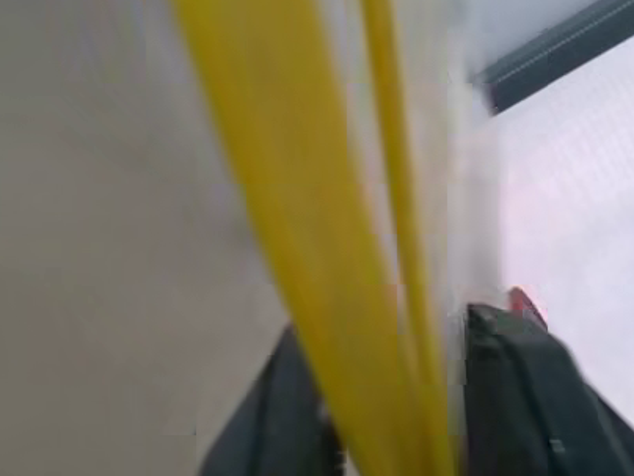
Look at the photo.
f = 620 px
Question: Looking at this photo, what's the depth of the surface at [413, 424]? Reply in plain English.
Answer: From where the picture was taken, the surface at [413, 424] is about 7.0 centimetres away.

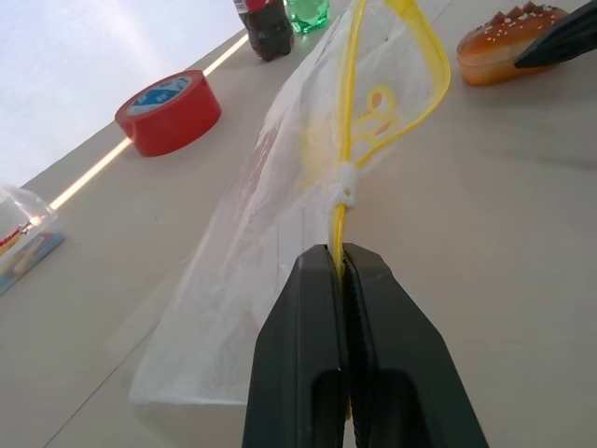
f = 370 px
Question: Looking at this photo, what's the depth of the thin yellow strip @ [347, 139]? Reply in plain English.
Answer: From where the picture was taken, the thin yellow strip @ [347, 139] is about 11.2 centimetres away.

